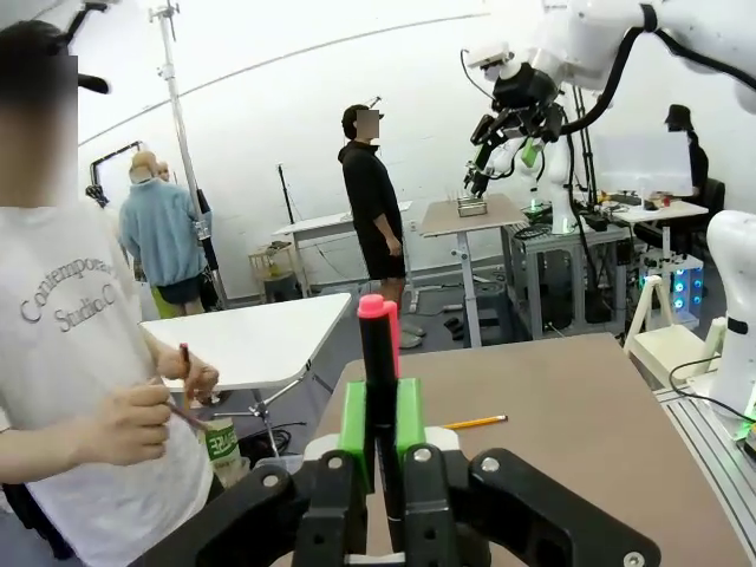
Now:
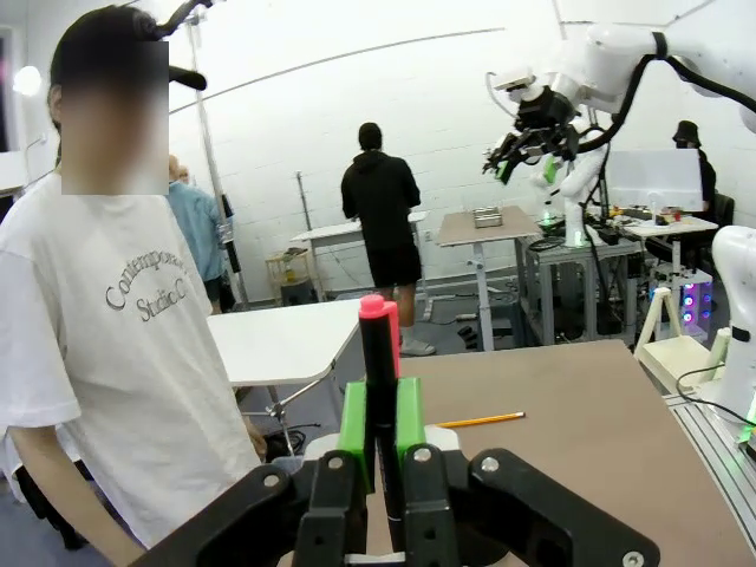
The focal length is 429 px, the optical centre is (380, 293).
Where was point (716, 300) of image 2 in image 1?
[707, 286]
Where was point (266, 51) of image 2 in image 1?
[245, 43]
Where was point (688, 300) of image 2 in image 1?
[678, 286]
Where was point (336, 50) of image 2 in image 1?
[316, 40]
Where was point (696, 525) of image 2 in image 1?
[694, 538]
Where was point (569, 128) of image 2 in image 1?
[551, 107]
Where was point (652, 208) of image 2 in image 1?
[641, 193]
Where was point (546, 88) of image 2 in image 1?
[525, 64]
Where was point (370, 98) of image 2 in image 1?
[352, 88]
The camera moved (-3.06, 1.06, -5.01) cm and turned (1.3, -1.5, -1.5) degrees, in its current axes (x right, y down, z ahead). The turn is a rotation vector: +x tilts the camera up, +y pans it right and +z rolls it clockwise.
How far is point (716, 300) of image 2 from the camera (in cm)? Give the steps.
Match in image 1: (707, 286)
Lens distortion: too large to triangulate
Depth by eye ≈ 278.9 cm
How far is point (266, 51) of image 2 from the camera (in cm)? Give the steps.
Match in image 1: (245, 43)
Lens distortion: too large to triangulate
Depth by eye ≈ 398.5 cm
